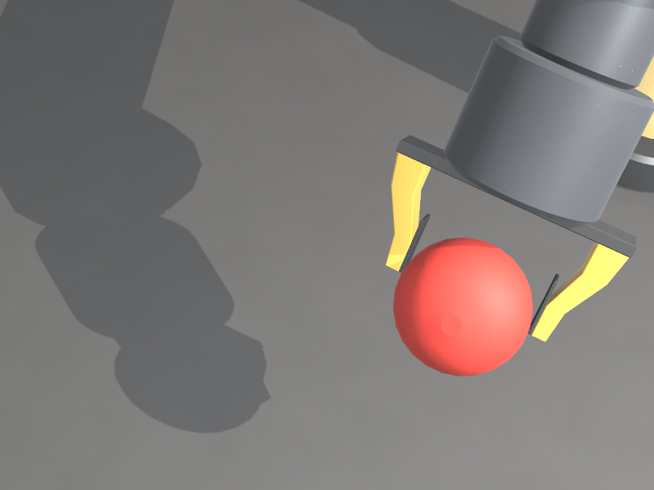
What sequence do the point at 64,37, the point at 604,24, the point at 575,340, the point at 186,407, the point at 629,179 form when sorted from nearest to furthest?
the point at 604,24
the point at 186,407
the point at 575,340
the point at 629,179
the point at 64,37

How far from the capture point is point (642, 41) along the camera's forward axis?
39.3 centimetres

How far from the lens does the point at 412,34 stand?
34.44 inches

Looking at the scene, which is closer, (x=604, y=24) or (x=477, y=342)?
(x=604, y=24)

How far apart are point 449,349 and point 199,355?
0.23 m

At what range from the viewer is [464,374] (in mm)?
446

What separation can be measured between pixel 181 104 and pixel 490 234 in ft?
0.89

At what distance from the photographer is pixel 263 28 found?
0.85 metres

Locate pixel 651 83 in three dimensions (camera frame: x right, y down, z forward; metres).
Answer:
(0.247, -0.123, 0.725)

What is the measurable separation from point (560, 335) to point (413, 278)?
0.839 feet

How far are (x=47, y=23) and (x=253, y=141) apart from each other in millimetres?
226

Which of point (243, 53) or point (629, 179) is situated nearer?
point (629, 179)

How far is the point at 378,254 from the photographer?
690 millimetres

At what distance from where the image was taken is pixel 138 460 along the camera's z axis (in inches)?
22.07

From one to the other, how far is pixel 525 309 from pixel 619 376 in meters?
0.24

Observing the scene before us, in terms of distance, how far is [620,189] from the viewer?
2.515 feet

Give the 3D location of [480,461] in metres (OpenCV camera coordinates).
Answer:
(0.095, 0.133, 0.586)

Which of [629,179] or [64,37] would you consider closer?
[629,179]

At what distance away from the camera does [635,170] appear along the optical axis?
750 mm

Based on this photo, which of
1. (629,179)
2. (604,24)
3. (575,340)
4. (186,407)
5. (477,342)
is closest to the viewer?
(604,24)

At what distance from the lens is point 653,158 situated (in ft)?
2.44

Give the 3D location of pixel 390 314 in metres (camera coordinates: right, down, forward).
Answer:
(0.044, 0.048, 0.654)

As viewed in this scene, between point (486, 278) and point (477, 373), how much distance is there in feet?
0.16
